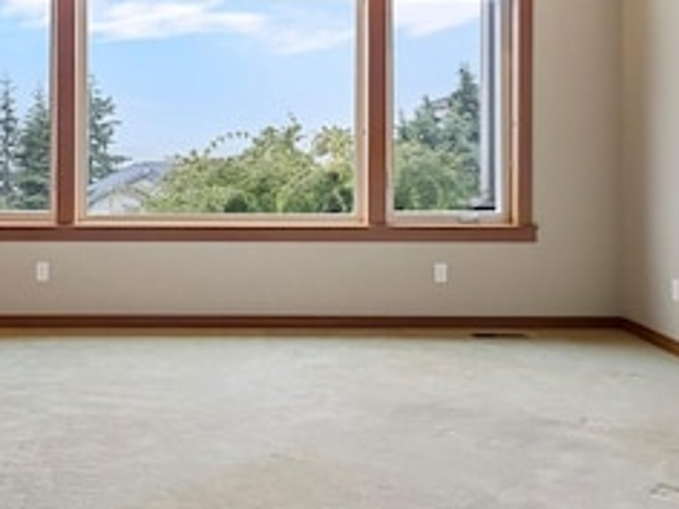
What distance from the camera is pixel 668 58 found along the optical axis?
489 centimetres

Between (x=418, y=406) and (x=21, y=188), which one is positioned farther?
(x=21, y=188)

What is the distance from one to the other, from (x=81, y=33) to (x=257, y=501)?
10.6ft

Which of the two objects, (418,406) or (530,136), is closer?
(418,406)

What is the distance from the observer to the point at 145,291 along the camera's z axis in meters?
5.08

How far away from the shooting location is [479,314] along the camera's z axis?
5416mm

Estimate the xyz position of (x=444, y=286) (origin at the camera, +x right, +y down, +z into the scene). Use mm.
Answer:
(602, 159, 5367)

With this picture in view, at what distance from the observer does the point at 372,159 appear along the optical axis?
5.25 m

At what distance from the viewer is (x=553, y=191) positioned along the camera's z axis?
17.7 ft

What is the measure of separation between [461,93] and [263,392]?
241 cm

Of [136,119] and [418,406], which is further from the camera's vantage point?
[136,119]

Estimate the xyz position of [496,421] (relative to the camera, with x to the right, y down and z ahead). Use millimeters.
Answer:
(611, 655, 3752)

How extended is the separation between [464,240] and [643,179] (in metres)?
1.07

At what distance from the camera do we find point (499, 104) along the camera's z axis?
5394mm

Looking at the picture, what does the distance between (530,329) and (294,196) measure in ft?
5.31

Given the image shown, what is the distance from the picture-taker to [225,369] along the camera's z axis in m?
4.31

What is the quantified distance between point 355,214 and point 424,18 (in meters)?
1.29

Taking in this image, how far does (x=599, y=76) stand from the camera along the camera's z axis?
5.36m

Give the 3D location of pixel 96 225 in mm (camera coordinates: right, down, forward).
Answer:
(-1489, -178, 4994)

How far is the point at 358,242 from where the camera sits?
17.2 feet

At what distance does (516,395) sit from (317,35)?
2.41 metres
